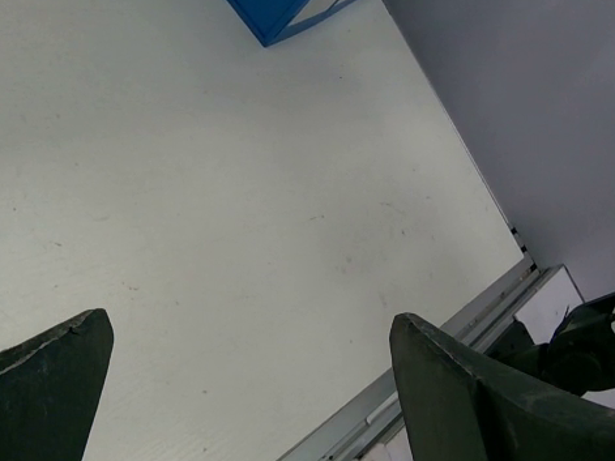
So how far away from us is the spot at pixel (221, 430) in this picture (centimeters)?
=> Estimated at 34.4 centimeters.
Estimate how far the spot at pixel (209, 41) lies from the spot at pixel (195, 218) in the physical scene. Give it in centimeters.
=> Roughly 19.4 centimeters in a straight line.
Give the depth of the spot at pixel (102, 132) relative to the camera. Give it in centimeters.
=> The depth is 37.8 centimeters.
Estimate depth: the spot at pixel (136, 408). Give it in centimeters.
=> 31.3 centimeters or so.
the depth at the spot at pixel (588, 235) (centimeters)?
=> Maybe 74.7 centimeters.
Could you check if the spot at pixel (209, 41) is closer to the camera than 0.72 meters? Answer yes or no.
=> yes
